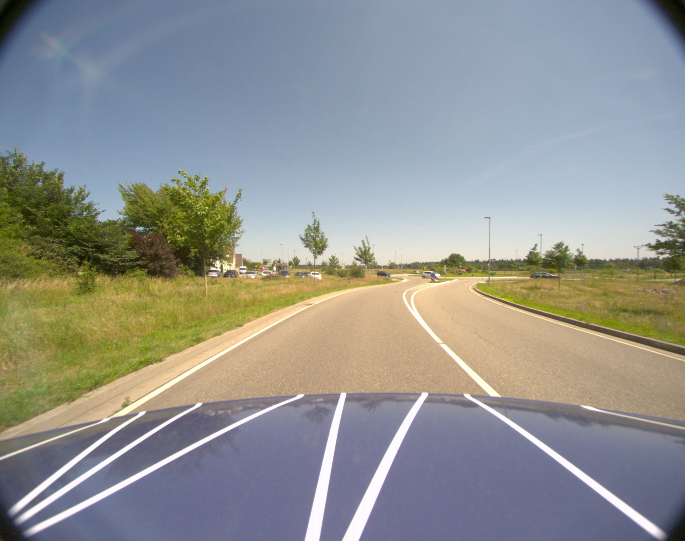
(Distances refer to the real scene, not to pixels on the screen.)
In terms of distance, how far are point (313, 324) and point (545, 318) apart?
8888 millimetres

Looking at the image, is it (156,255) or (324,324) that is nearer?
(324,324)

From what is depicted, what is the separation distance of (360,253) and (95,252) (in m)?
29.1

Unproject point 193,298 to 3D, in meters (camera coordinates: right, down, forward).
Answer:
(-6.14, 1.04, 9.80)

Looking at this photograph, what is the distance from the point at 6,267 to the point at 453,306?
20.7m

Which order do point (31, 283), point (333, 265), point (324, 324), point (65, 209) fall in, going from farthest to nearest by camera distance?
point (333, 265) > point (65, 209) > point (31, 283) > point (324, 324)

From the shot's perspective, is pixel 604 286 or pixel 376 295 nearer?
pixel 376 295

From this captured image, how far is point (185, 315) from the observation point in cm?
706

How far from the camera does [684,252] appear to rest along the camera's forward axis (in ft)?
34.9

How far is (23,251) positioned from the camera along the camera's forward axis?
1362 cm

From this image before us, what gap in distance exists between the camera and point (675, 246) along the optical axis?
10822 millimetres

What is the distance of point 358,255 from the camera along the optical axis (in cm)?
3960

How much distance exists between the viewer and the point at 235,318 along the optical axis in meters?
8.30

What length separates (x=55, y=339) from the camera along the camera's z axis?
4.24m

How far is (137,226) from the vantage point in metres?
30.5

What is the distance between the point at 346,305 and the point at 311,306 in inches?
66.8

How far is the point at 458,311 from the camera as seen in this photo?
35.0 ft

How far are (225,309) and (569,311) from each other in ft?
48.6

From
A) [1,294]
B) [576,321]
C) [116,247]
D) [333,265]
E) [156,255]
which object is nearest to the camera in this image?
[576,321]

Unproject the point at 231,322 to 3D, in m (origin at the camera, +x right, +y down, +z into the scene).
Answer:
(-3.52, 1.54, 7.55)

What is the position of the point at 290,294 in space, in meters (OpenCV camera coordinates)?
(-3.39, 1.32, 15.15)

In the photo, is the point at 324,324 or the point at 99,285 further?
the point at 99,285

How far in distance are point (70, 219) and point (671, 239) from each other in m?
35.1
